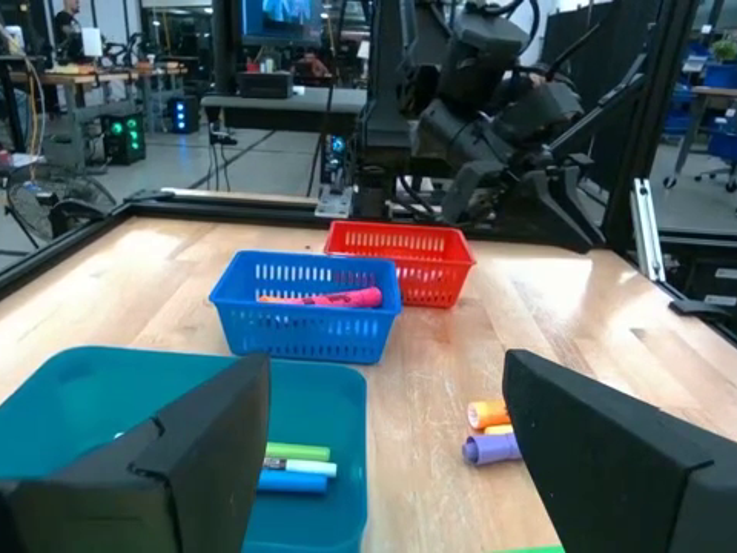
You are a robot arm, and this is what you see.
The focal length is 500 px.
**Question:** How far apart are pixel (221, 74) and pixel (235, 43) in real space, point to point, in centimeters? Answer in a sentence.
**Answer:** Pixel (235, 43) lies at a distance from pixel (221, 74) of about 7.1 centimeters.

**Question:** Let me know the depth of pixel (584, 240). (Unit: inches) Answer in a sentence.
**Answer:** Along the camera's viewing axis, pixel (584, 240) is 16.5 inches out.

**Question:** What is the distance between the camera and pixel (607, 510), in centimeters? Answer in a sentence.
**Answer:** The distance from the camera to pixel (607, 510) is 7.5 centimeters.

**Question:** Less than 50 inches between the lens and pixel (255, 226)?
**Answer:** Yes.

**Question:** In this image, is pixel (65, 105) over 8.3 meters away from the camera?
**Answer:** No.

